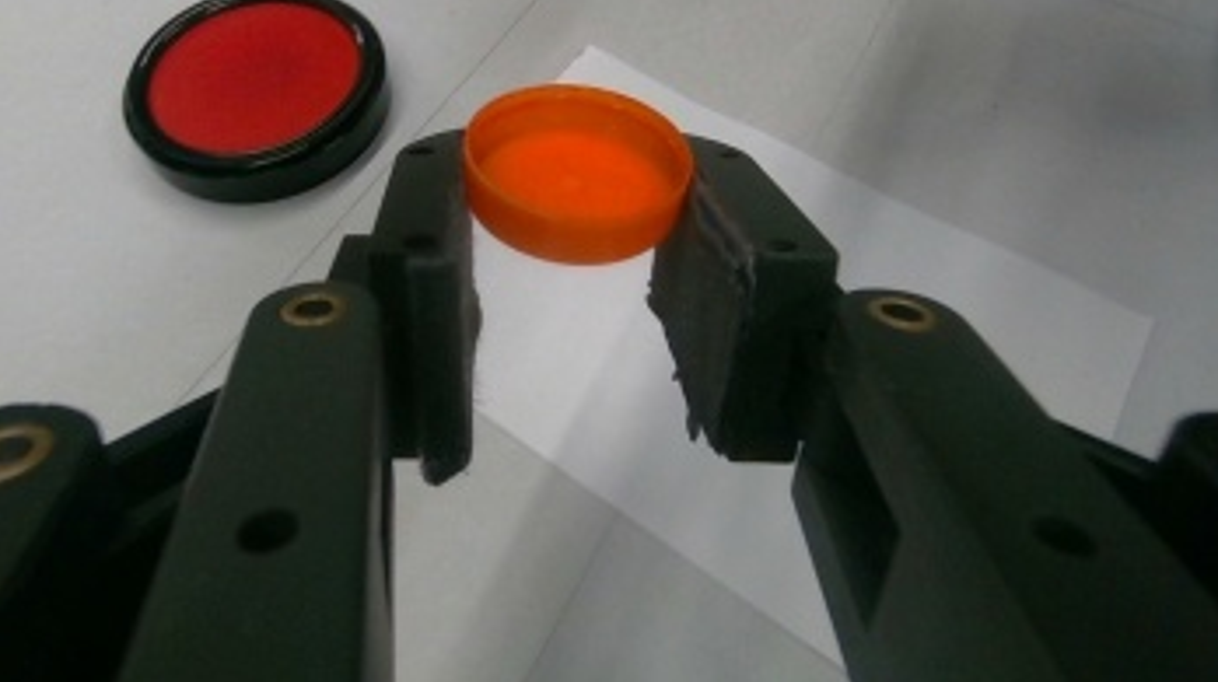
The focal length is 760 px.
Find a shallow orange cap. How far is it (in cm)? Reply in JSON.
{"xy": [579, 173], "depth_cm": 8.6}
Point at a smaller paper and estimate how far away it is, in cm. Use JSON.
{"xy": [1002, 313], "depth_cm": 17.2}
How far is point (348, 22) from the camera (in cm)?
20.8
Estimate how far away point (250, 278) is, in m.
0.181
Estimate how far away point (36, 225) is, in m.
0.191
